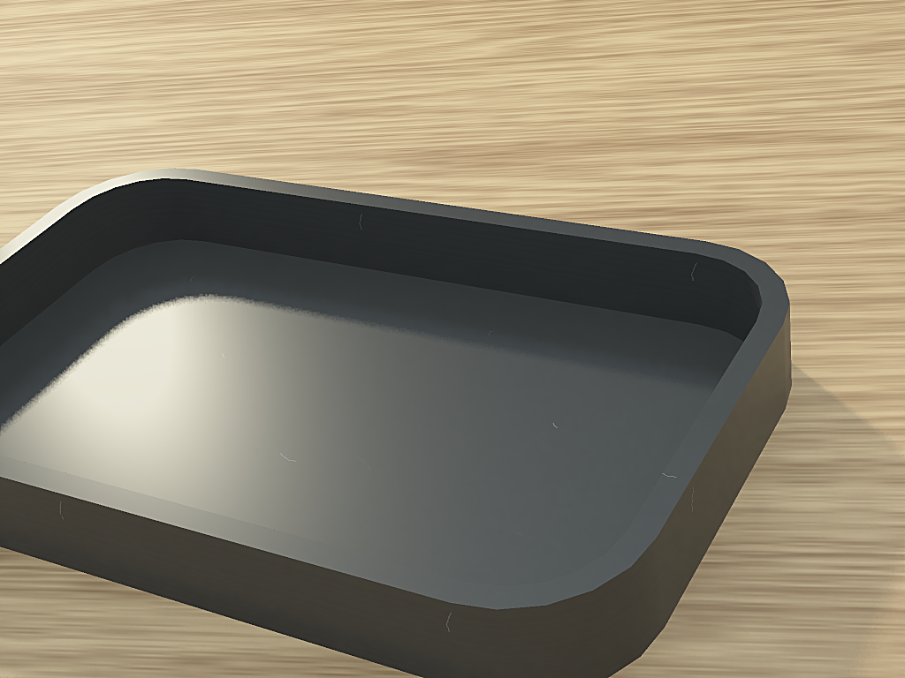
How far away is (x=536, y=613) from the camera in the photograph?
0.298 m

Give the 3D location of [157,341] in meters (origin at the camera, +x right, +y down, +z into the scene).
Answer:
(-0.085, 0.001, 0.439)

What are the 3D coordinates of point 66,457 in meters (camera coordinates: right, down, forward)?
(-0.101, 0.031, 0.398)

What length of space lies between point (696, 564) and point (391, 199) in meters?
0.157

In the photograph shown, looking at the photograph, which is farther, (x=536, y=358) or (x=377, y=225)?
(x=377, y=225)

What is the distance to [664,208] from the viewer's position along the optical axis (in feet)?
1.527

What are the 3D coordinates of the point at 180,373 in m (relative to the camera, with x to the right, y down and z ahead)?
(-0.075, 0.010, 0.423)

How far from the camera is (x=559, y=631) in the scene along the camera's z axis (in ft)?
0.988

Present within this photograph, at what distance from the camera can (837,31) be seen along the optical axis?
0.552 m

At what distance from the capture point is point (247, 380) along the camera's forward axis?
41.6cm

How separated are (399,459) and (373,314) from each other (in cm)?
6.8

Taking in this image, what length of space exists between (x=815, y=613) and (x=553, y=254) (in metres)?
0.136

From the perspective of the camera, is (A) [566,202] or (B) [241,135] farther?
(B) [241,135]

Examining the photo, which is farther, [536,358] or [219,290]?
[219,290]

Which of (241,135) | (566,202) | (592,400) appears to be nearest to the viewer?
(592,400)

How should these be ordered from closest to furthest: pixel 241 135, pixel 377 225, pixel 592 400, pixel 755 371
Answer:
pixel 755 371, pixel 592 400, pixel 377 225, pixel 241 135

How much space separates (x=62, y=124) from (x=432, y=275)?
209 millimetres

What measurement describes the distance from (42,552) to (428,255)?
0.139 m

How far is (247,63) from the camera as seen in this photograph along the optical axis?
60.6 cm

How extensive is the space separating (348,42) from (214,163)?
10.1cm

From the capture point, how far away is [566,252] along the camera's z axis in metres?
0.415

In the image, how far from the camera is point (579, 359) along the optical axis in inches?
15.80

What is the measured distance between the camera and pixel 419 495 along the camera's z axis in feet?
1.196
